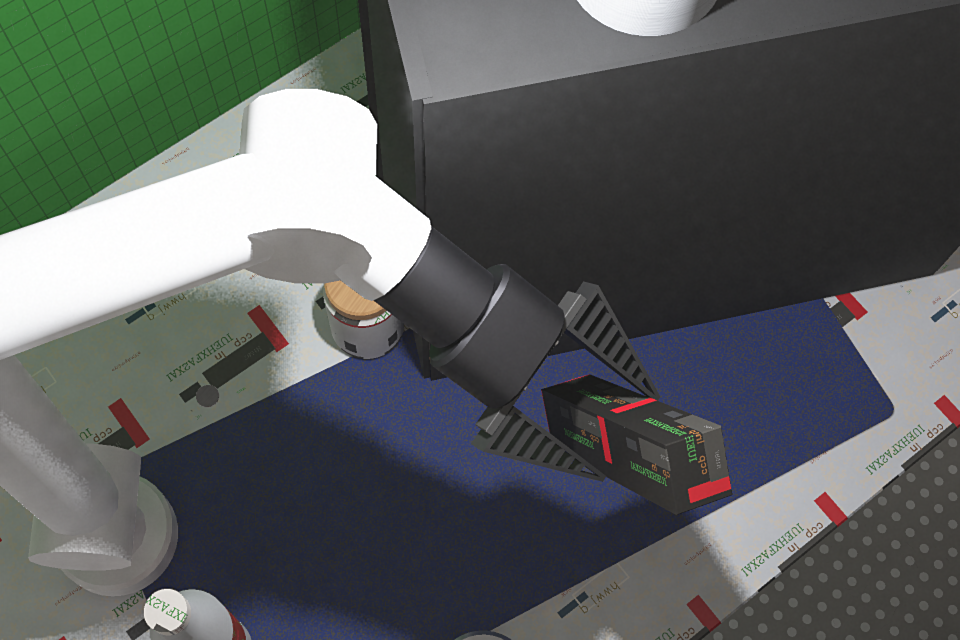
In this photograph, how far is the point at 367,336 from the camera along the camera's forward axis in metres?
1.18

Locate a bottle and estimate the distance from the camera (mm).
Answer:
(190, 617), 938 mm

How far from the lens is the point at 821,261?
1171 mm

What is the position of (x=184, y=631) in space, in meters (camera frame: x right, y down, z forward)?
(-0.212, 0.223, 0.943)

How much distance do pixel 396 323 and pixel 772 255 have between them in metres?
0.34

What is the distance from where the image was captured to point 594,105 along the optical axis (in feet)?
2.65

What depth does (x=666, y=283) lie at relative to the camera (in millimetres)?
1132

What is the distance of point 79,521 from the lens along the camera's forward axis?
981mm

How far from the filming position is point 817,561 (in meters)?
1.90

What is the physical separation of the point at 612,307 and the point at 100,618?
1.719 ft

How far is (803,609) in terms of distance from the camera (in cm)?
187.7

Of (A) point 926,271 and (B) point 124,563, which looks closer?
(B) point 124,563

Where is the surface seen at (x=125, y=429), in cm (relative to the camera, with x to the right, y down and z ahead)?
(-32.6, 10.1, 121.0)

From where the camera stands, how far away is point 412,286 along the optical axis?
30.30 inches

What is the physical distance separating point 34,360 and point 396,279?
0.60 meters

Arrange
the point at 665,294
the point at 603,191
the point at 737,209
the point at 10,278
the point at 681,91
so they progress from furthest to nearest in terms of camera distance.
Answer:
the point at 665,294
the point at 737,209
the point at 603,191
the point at 681,91
the point at 10,278

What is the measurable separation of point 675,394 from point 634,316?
0.09 metres

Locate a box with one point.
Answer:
[640, 442]

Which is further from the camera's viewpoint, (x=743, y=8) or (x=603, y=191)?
(x=603, y=191)
